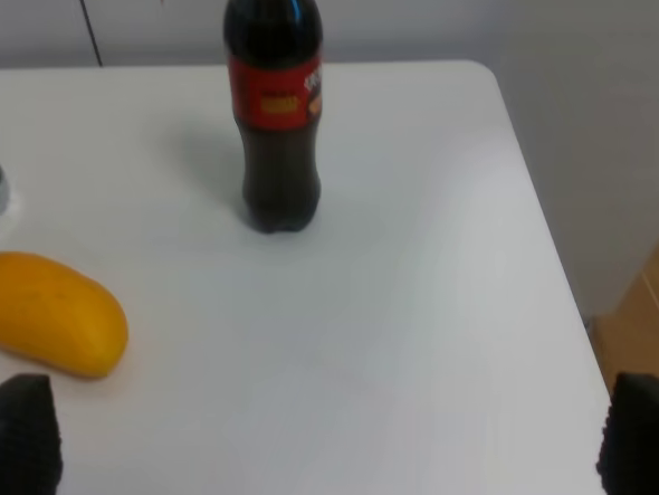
Measure the spot at <309, 160> to the spot at <643, 199>, straight line. Give it in meters. Just the number.
0.709

Measure the spot at <24, 32> to the spot at <347, 133>, straight line. Give it in meters. Just the number.
0.330

Measure the spot at <230, 287> to the spot at <132, 87>, straight line. Give it in meters. Just the number.
0.267

The spot at <347, 133> and the spot at <643, 199>: which is further from the camera?
spot at <643, 199>

How far from the camera would you say the spot at <132, 87> is, in meters? Just the number.
0.668

Which is farther out, the spot at <24, 32> or the spot at <447, 291>?
spot at <24, 32>

How far away from the viewer does the spot at <309, 160> sit, in meters? Just the number.
0.499

